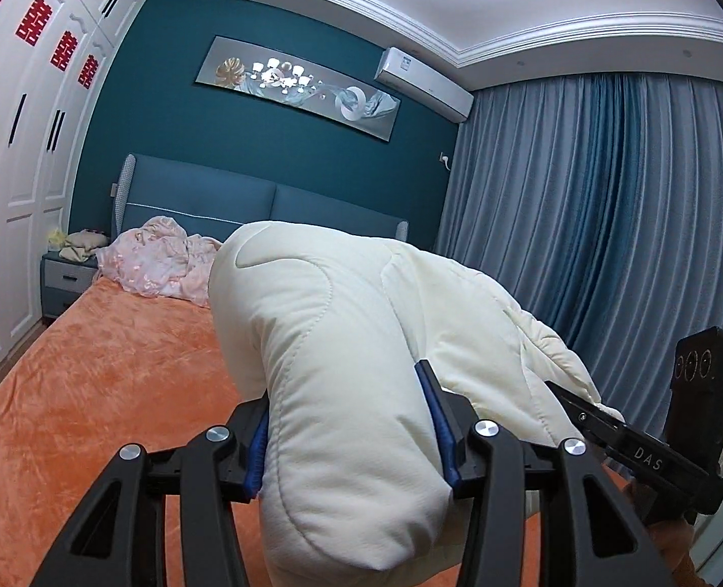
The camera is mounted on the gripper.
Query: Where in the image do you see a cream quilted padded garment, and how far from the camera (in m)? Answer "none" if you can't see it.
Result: (340, 346), 0.11m
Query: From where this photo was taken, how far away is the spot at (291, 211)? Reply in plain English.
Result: 1.86m or so.
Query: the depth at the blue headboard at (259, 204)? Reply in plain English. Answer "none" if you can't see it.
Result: The blue headboard at (259, 204) sits about 1.76m away.
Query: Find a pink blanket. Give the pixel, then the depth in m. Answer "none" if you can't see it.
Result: (158, 265), 1.20m
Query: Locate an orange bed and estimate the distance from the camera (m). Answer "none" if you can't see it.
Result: (97, 407), 0.47m
